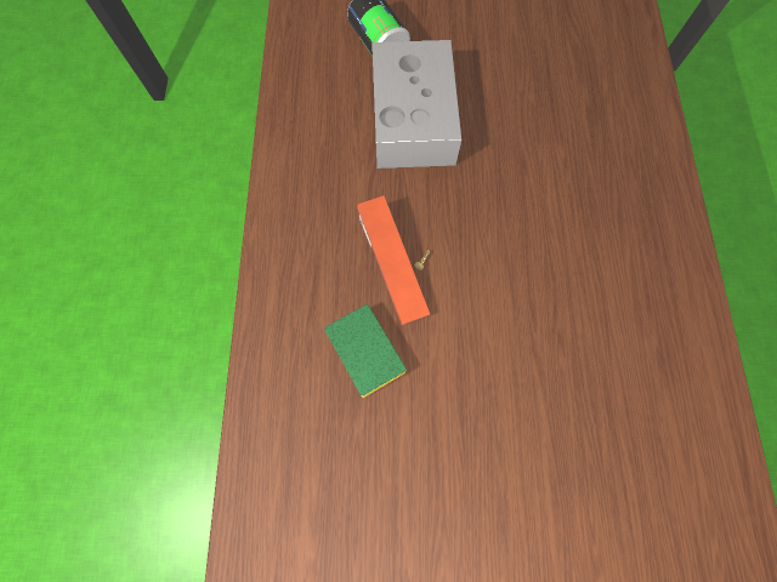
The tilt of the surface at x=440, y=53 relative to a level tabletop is 0°.
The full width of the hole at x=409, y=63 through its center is 4 cm.
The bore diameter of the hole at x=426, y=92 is 2 cm.
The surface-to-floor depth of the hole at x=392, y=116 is 1 cm.
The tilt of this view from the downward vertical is 18°.
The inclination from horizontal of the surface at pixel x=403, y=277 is 9°.
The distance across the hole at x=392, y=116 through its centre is 4 cm.
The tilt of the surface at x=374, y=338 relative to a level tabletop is 0°.
